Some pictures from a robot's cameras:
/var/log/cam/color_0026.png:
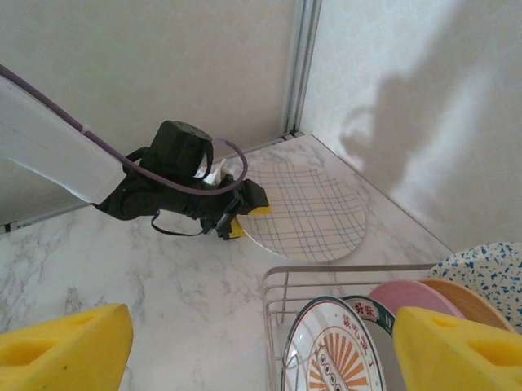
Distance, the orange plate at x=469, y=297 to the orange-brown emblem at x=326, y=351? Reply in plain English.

I get 0.153m.

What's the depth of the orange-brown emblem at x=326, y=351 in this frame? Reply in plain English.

Its depth is about 0.346m.

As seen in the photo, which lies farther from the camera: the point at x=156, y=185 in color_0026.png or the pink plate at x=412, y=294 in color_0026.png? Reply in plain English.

the point at x=156, y=185 in color_0026.png

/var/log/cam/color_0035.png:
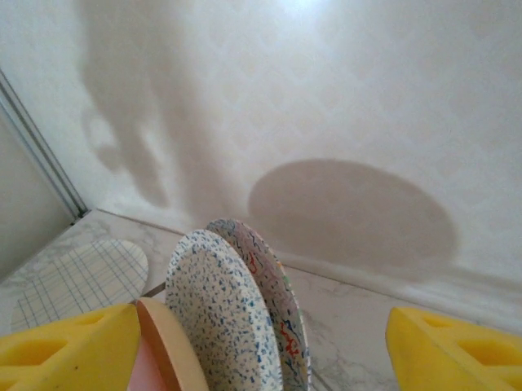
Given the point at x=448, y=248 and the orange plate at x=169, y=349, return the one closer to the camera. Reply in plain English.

I'd say the orange plate at x=169, y=349.

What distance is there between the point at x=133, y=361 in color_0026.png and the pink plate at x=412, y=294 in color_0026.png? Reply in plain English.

The distance is about 0.350m.

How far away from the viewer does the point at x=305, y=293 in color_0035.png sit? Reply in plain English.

0.544m.

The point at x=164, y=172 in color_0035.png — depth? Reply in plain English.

Depth: 0.584m.

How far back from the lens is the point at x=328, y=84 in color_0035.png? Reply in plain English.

Close to 0.340m.

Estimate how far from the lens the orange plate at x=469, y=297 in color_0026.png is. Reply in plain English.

Roughly 0.303m.

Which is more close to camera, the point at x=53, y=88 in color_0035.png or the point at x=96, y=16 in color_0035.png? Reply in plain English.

It's the point at x=96, y=16 in color_0035.png.

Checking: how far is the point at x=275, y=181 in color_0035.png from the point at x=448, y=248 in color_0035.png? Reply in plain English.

approx 0.243m

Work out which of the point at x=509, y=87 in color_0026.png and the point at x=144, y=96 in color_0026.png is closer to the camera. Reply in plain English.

It's the point at x=509, y=87 in color_0026.png.

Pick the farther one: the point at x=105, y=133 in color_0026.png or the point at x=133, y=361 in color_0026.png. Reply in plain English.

The point at x=105, y=133 in color_0026.png, by depth.

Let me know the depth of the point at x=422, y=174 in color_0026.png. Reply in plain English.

Roughly 0.572m.

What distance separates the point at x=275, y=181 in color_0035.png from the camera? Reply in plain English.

I'd estimate 0.468m.

